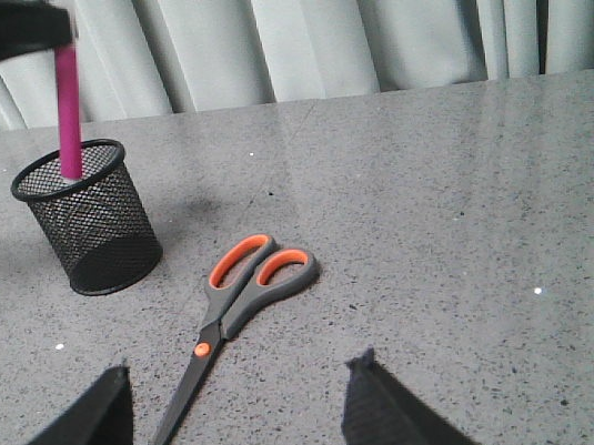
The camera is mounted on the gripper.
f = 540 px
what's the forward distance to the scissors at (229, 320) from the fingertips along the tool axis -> Roughly 0.226 metres.
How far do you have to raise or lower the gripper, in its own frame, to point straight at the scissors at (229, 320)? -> Down by 0.098 metres.
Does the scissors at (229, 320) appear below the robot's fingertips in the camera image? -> No.
